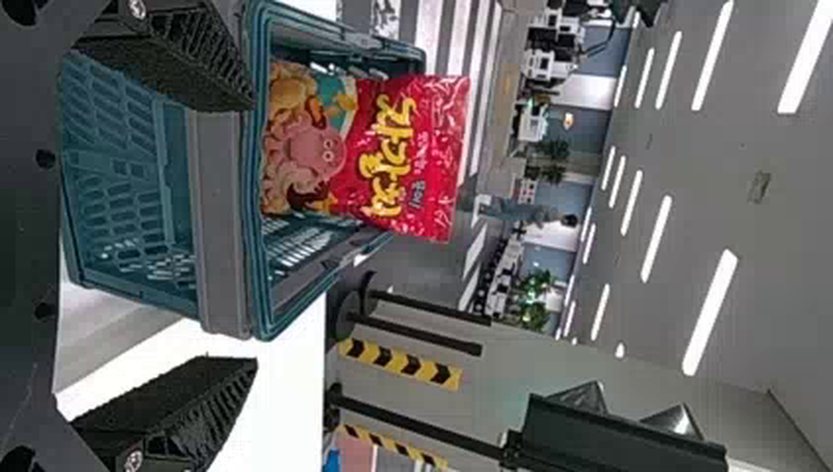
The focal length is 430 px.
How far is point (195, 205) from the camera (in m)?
0.242
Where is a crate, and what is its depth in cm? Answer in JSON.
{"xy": [221, 227], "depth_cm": 24.3}
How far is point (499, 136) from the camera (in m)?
6.961
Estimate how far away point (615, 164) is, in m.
10.851
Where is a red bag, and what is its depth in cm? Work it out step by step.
Pixel: (413, 156)
Edges: (354, 214), (372, 79)
Apparent size = √((372 − 354)² + (214 − 79)²) = 136 px
True size ≈ 14.0 cm
Depth = focal length × true size ÷ apparent size = 430 × 14.0 ÷ 136 = 44.3 cm
